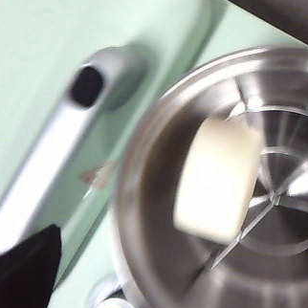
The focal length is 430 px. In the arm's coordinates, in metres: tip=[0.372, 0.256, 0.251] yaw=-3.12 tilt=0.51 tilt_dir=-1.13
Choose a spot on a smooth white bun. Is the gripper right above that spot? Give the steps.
Smooth white bun: pixel (217, 178)
Spot straight below the gripper: (227, 212)
Offset right in the image: about -0.004 m
Offset up in the image: about 0.016 m
Image right, in the arm's axes = (cos(yaw), sin(yaw)) = (cos(-3.12), sin(-3.12)) = (-1.000, -0.022)
Image up, in the arm's axes = (-sin(yaw), cos(yaw)) = (0.022, -1.000)
Move = offset right * image right + offset up * image up = -0.004 * (-1.000, -0.022) + 0.016 * (0.022, -1.000) = (0.004, -0.016) m
New position = tip + move = (0.372, 0.256) + (0.004, -0.016) = (0.376, 0.240) m
Length of the move = sqrt(0.004^2 + (-0.016)^2) = 0.016 m
Lined up (within 0.02 m)? 0.016 < 0.02, so yes
